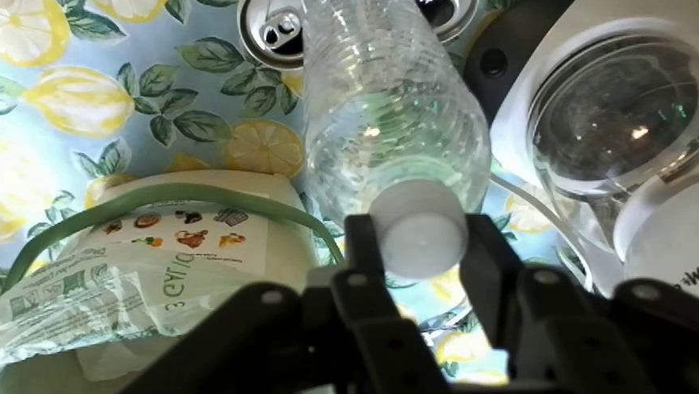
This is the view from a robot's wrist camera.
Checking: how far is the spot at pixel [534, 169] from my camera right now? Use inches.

20.0

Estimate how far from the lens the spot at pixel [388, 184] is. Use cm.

18.4

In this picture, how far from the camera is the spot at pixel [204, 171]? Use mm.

549

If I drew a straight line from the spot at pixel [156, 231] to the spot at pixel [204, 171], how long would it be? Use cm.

9.8

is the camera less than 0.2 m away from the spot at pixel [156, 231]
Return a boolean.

False

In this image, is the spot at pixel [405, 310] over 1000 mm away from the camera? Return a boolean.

False

